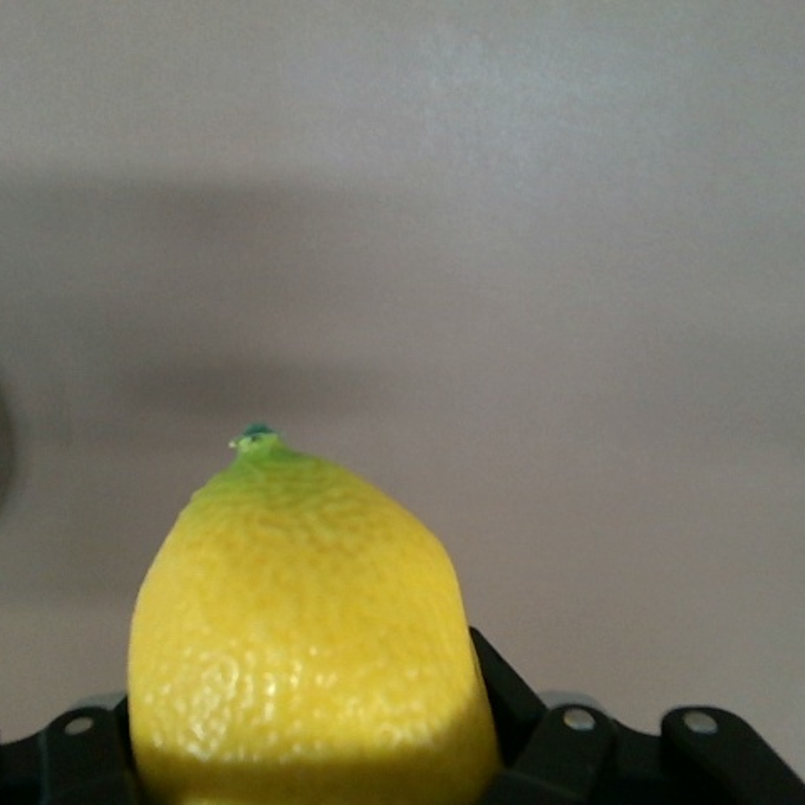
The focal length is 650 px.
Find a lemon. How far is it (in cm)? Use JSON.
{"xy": [304, 671], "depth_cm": 9.4}
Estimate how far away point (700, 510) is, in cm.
44.6
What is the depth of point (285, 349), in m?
0.395
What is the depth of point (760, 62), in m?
0.346
